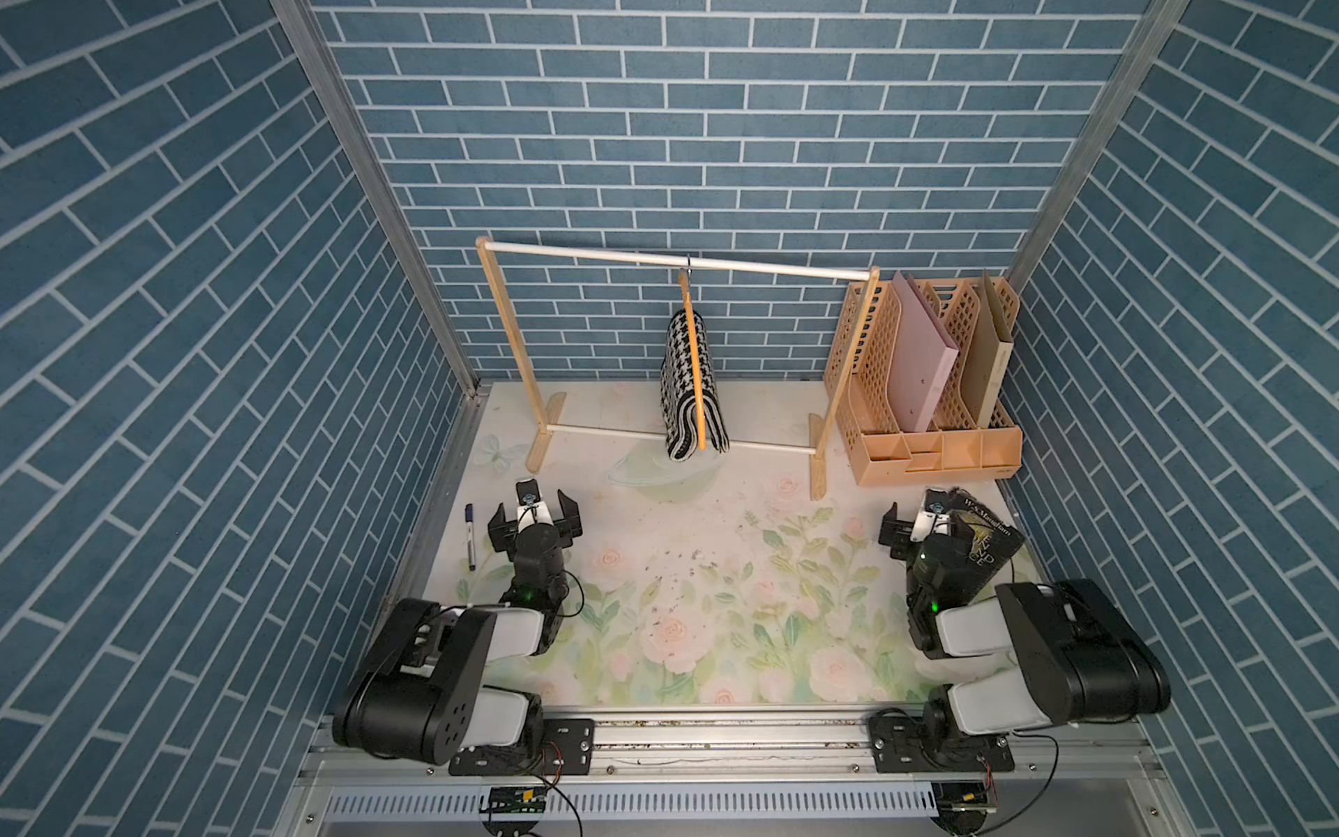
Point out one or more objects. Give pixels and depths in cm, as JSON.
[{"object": "tan folder", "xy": [992, 344], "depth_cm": 90.1}, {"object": "pink folder", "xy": [925, 353], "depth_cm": 89.0}]
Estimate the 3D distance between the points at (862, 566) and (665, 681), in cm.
40.2
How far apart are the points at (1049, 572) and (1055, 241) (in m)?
0.623
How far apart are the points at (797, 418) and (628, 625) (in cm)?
58.1
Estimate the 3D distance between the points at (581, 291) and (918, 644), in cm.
88.4
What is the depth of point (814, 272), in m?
0.755
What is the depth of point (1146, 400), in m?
0.757
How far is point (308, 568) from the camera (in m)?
0.747
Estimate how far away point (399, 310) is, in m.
0.990
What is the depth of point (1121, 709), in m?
0.441
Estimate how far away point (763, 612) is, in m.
0.885
